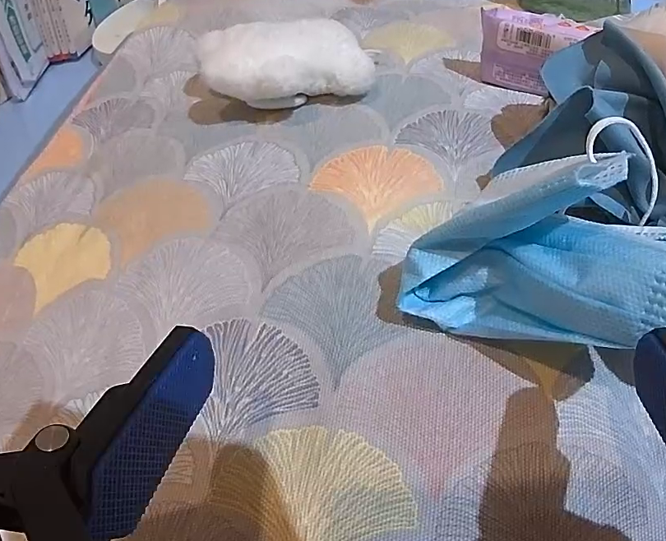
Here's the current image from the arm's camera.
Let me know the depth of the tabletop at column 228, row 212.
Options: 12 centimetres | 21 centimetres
21 centimetres
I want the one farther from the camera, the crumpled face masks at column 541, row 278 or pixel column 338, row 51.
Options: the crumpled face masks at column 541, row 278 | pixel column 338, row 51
pixel column 338, row 51
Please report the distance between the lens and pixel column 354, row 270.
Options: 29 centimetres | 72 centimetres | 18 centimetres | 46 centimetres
18 centimetres
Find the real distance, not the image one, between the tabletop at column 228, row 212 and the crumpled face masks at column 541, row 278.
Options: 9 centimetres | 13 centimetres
13 centimetres
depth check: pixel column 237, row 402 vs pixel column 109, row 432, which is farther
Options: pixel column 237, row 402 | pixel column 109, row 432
pixel column 237, row 402
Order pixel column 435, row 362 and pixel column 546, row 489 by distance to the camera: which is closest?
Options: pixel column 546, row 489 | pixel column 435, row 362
pixel column 546, row 489
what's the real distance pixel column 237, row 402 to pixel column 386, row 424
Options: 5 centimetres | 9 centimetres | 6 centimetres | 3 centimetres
5 centimetres
